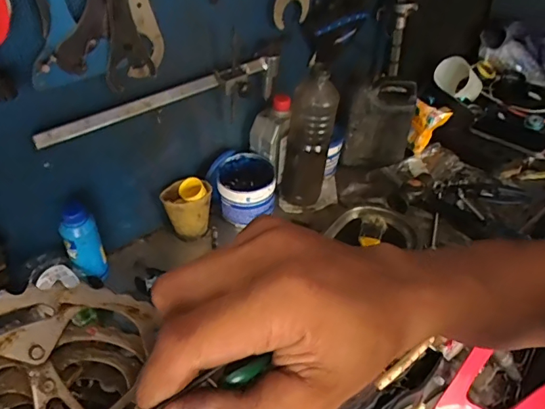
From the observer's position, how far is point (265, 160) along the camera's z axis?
83.4cm

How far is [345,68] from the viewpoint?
87.0 cm

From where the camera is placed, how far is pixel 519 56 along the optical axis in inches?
43.87

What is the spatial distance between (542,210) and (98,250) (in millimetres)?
788

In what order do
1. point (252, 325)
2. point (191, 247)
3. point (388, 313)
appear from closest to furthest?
point (252, 325) < point (388, 313) < point (191, 247)

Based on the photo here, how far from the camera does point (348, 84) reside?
0.87m

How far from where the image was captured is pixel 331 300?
18.3cm

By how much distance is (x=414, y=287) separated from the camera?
0.774 feet

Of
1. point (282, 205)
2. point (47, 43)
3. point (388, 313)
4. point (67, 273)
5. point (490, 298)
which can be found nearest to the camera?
point (388, 313)

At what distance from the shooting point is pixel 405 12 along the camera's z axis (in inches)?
36.92

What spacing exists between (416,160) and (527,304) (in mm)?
664

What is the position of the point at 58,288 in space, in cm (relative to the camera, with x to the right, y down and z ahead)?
(-10.6, 4.2, 22.9)

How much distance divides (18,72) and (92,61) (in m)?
0.08

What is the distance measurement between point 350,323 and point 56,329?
137 mm

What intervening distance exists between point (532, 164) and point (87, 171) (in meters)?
0.86

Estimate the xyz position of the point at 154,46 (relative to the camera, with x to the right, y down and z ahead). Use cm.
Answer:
(-16.0, -21.4, 62.7)

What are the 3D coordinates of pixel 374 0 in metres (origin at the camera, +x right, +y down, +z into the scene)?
(0.202, -0.404, 0.915)

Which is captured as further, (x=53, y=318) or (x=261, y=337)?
(x=53, y=318)

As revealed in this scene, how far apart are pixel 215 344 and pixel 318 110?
608 millimetres

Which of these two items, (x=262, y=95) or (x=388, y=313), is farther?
(x=262, y=95)

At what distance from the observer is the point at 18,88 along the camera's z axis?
1.724ft

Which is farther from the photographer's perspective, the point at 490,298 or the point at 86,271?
the point at 86,271

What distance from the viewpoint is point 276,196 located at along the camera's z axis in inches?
35.00
